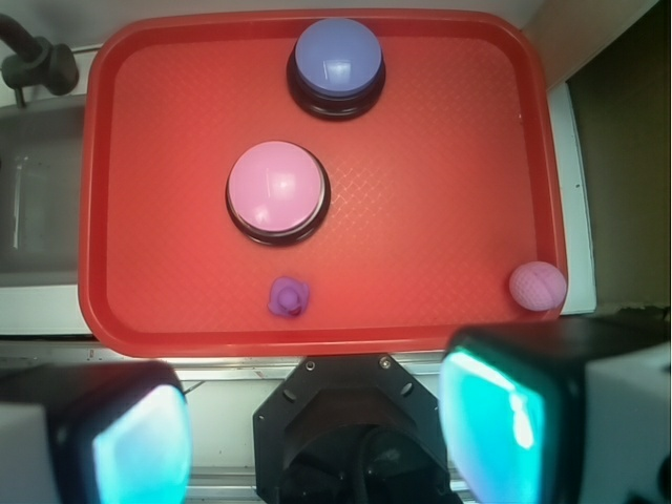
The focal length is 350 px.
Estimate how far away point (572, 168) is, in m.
0.335
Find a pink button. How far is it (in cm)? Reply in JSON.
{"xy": [276, 190], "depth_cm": 26.6}
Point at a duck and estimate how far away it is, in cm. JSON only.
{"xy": [289, 296], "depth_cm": 27.1}
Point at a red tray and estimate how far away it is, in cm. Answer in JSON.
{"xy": [441, 137], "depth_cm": 31.8}
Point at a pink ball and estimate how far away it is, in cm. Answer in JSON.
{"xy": [539, 287], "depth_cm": 27.7}
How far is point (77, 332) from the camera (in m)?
0.299
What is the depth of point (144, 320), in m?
0.291
